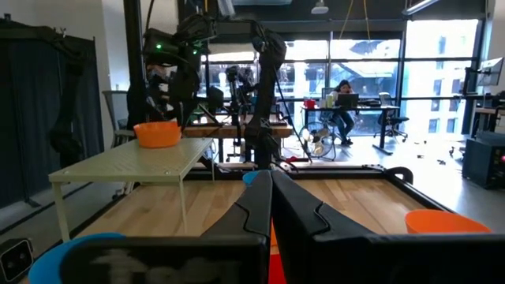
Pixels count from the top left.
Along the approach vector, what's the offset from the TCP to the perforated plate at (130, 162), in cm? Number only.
33.5

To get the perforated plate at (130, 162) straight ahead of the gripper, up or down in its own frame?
down

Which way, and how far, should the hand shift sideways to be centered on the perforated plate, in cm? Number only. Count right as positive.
-23.5

